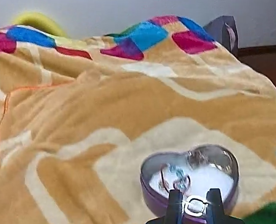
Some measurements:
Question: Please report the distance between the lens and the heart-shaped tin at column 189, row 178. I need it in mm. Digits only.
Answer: 255

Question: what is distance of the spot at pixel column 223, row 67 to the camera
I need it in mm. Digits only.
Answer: 663

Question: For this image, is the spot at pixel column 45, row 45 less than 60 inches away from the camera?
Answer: Yes.

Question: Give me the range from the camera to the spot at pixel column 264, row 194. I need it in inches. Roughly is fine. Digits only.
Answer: 9

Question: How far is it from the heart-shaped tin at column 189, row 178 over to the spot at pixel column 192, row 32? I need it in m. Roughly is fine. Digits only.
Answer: 0.61

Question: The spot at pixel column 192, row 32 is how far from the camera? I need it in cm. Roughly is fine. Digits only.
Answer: 76

